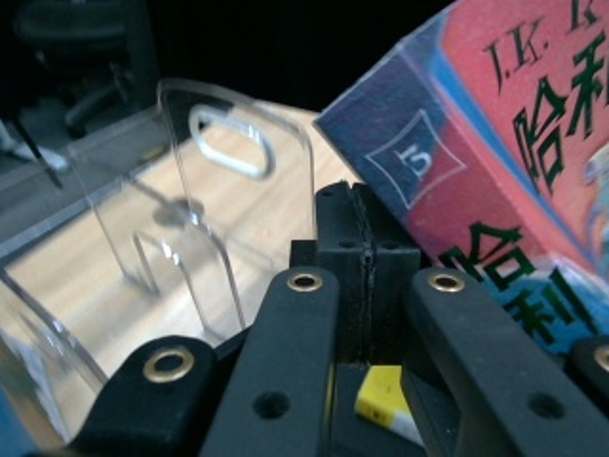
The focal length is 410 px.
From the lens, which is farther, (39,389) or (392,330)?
(39,389)

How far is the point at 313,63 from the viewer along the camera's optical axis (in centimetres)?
126.1

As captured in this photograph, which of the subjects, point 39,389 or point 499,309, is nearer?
point 499,309

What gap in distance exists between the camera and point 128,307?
0.33 metres

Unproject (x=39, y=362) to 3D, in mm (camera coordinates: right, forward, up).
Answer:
(-186, 296, -94)

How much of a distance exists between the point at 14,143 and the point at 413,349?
209.6cm

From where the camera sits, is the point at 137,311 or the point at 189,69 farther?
the point at 189,69

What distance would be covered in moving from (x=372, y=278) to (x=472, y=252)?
22 millimetres

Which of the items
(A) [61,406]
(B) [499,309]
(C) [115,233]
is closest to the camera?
(B) [499,309]

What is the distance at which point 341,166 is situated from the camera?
475 millimetres

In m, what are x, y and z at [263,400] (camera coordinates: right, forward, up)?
(-0.005, 0.053, -0.022)

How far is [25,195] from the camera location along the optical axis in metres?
0.26

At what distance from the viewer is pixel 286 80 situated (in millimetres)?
1364

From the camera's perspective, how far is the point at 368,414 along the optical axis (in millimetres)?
218

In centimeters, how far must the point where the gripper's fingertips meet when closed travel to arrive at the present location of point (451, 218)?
3.2

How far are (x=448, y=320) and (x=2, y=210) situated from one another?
28.5 cm

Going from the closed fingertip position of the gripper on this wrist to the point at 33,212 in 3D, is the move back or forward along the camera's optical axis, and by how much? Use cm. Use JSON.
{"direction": "forward", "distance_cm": 16.4}

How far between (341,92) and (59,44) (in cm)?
112.7

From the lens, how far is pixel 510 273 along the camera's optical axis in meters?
0.08

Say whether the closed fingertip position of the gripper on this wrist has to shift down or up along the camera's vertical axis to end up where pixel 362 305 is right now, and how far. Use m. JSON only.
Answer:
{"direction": "down", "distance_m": 0.021}

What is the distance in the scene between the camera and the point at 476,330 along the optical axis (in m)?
0.06

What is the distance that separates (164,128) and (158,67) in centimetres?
120.4

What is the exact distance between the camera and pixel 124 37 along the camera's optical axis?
5.226ft

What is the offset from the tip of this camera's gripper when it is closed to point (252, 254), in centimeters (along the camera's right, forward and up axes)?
(-5.6, 26.9, -2.8)

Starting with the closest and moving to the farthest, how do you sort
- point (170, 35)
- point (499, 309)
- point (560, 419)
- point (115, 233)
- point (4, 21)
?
point (560, 419) → point (499, 309) → point (115, 233) → point (170, 35) → point (4, 21)

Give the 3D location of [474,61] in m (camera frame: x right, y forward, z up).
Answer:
(0.033, 0.077, 0.032)

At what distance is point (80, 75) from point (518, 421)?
234.3 cm
